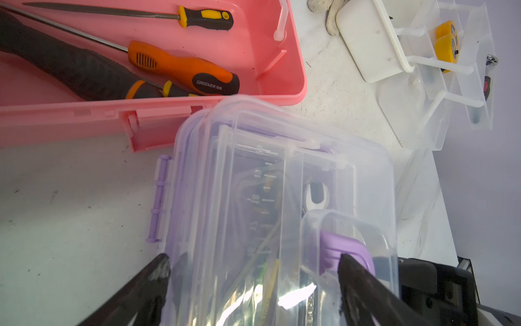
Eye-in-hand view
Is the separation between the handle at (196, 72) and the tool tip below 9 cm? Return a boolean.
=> false
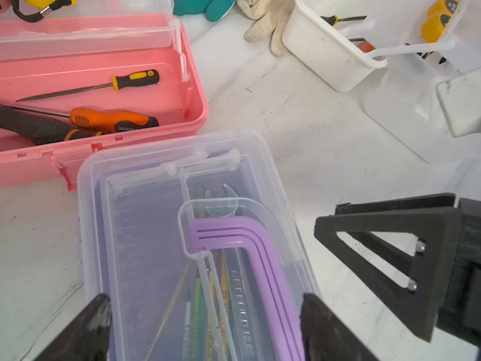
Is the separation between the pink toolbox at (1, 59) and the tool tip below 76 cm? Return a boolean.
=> true
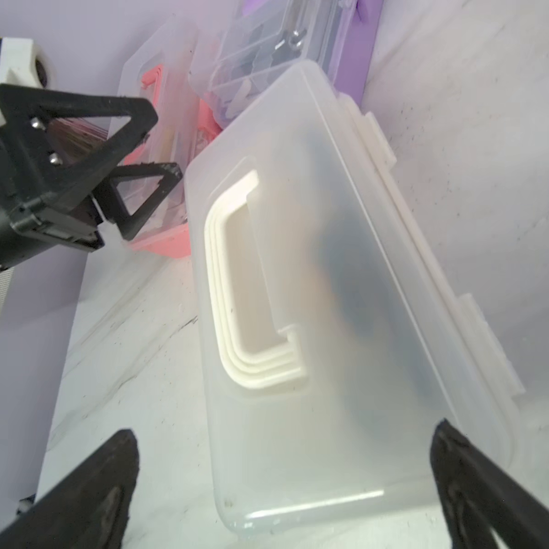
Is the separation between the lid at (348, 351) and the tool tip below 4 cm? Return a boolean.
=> false
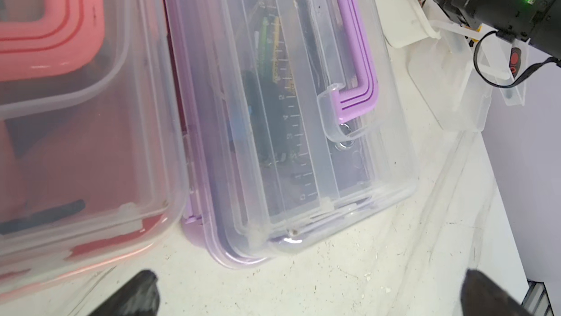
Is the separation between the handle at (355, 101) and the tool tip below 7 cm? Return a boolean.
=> false
